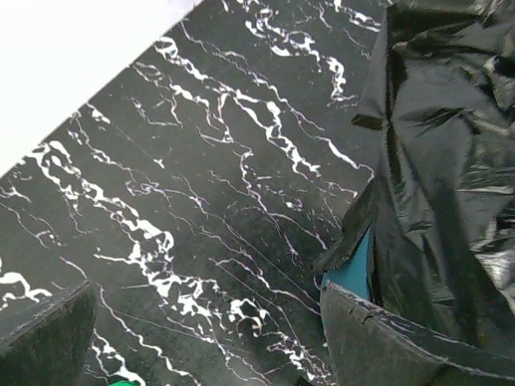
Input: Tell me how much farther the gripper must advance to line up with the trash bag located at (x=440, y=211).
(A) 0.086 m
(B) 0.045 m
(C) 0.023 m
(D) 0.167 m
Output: (C) 0.023 m
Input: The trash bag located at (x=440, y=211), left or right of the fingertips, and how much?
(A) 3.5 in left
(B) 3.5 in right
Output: (B) 3.5 in right
